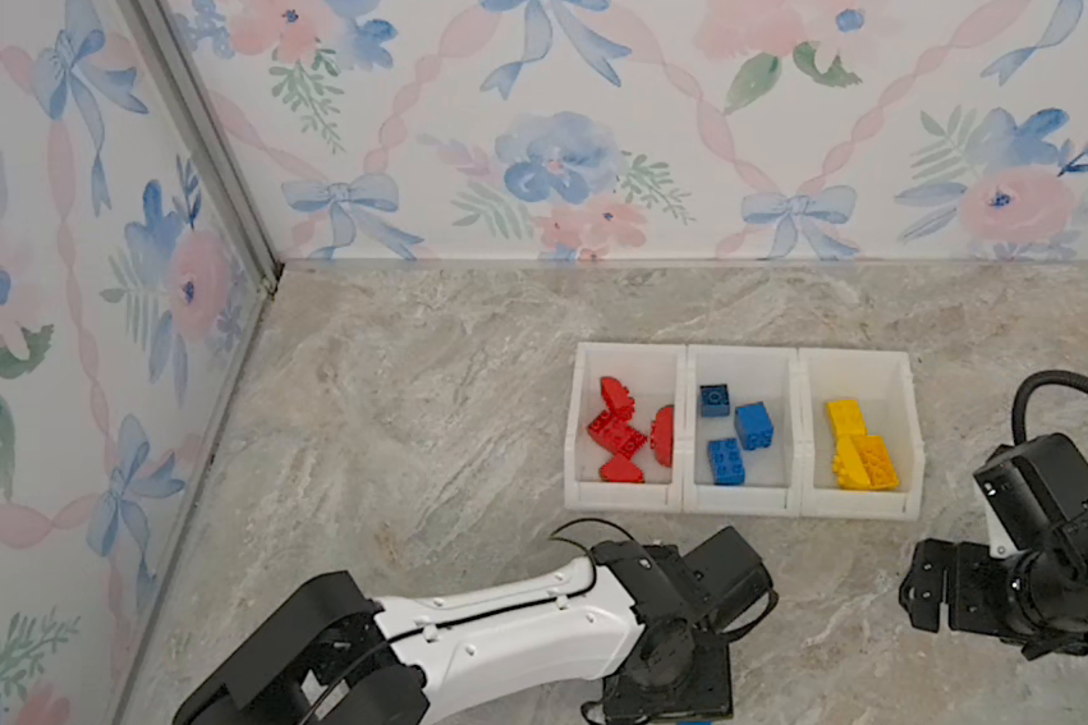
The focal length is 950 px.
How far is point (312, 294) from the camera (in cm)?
121.2
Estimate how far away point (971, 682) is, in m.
0.896
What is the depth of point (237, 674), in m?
0.481
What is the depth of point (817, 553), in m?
0.981
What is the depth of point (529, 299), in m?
1.199
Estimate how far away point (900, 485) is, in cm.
100.7
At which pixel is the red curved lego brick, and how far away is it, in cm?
(619, 408), 106.9 cm
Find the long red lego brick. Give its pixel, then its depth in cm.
(614, 427), 105.1 cm
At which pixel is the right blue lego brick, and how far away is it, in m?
(754, 421), 1.052 m
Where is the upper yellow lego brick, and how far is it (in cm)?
(849, 421), 106.0 cm
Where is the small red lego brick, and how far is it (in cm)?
(623, 469), 103.5 cm
